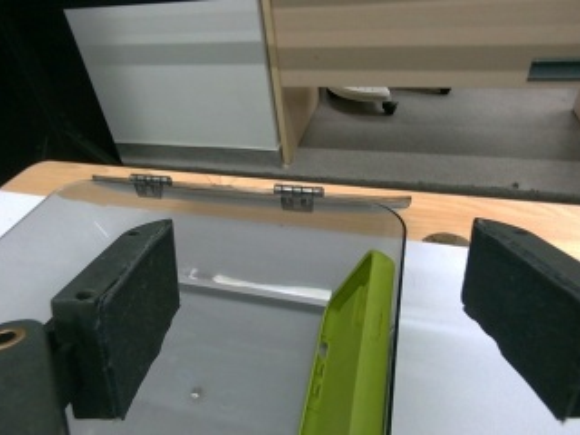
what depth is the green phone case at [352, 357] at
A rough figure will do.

19 cm

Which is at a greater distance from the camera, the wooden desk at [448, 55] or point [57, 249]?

The wooden desk at [448, 55]

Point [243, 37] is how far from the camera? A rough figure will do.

126 cm

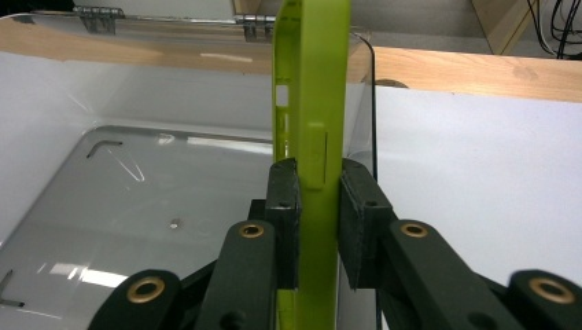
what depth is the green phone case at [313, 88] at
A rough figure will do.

7 cm

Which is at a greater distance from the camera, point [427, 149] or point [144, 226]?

Point [427, 149]

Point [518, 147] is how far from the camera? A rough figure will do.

24 cm

